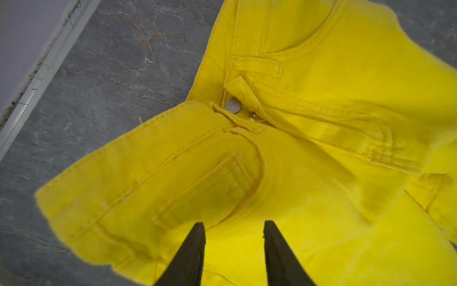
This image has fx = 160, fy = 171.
Prompt: Could you estimate how far the yellow cloth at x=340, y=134 is from the camera? Give it in inches.
Response: 5.6

Prompt: teleop check: sideways distance from claw to the yellow cloth? Give it in inches. Use signs: + is right.
Response: 3.9

Prompt: I'm the arm. In my wrist camera, how far is the yellow cloth above or below where I'm pointing? Give it in inches. Positive means up.
Response: 1.1

